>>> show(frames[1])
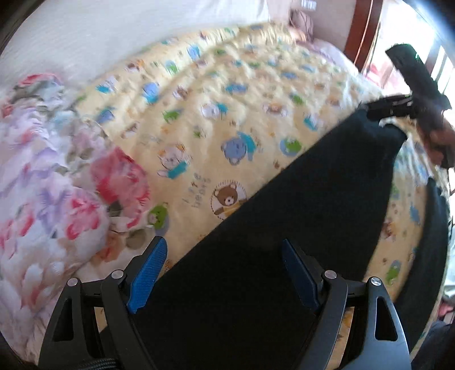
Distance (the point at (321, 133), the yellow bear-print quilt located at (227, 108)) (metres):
0.113
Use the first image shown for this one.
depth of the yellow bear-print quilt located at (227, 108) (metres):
0.186
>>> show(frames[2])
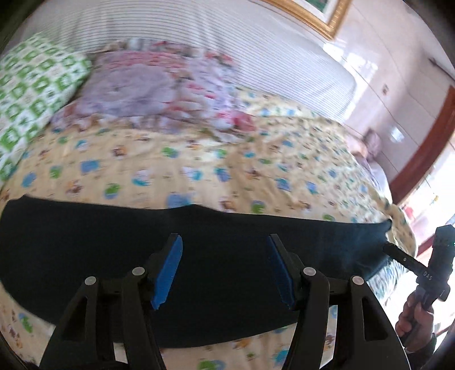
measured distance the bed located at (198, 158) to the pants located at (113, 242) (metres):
0.198
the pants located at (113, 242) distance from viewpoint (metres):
0.160
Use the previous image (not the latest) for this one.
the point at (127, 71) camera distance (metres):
0.187
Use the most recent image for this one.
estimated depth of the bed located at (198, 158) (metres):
0.304
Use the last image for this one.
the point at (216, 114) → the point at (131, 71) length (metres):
0.222
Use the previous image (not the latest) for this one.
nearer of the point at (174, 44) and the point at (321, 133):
point at (321, 133)
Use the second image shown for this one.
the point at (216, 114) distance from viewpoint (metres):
0.364
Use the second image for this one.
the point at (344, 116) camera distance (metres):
0.694
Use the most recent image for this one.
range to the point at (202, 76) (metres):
0.349
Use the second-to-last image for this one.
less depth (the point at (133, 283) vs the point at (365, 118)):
point at (133, 283)
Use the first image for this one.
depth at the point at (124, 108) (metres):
0.186
